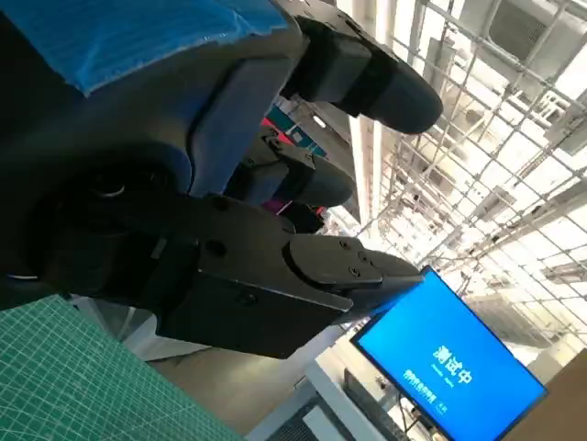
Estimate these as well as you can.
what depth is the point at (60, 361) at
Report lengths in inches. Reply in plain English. The distance between the lens and the point at (60, 361) is 14.2 in.
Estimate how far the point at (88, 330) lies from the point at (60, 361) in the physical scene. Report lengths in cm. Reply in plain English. The distance from the point at (60, 361) to the point at (88, 330) is 7.2 cm.
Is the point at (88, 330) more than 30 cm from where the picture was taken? yes
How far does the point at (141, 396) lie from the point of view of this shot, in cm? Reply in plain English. The point at (141, 396) sits 41.6 cm from the camera.
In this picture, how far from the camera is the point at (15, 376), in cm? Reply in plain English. In this image, the depth of the point at (15, 376) is roughly 30.8 cm.
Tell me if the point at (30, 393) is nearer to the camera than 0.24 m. no
